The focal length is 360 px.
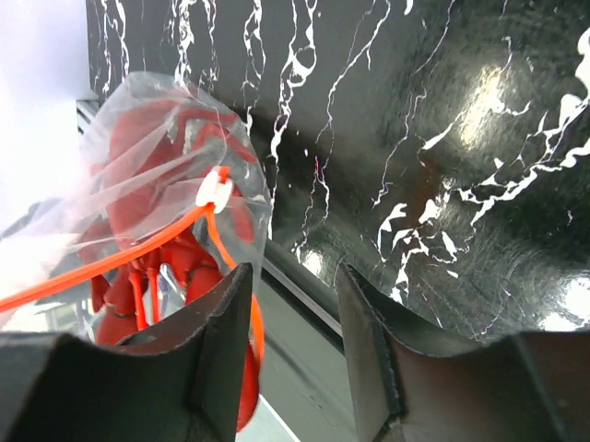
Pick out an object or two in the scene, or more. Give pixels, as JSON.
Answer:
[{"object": "white slider", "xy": [217, 189]}]

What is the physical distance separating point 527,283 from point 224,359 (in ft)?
0.484

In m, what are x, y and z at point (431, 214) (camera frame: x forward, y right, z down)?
(0.194, 0.072, -0.006)

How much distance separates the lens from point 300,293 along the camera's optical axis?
0.931ft

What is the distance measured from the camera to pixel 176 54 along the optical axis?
0.332 m

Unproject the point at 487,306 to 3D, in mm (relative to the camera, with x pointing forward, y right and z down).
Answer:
(184, 97, 42)

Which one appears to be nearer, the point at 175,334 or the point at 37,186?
the point at 175,334

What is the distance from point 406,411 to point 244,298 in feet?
0.259

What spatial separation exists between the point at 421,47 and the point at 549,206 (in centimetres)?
9.7

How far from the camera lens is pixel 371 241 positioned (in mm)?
226

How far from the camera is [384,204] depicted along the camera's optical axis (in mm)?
214

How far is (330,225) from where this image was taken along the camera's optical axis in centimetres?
24.7

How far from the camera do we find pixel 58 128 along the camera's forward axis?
556 millimetres

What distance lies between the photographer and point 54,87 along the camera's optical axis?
1.713 feet

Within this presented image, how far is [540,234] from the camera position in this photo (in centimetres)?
16.0

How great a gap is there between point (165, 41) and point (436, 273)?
31.8 centimetres

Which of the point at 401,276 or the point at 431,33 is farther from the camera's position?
the point at 401,276

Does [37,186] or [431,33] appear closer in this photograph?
[431,33]
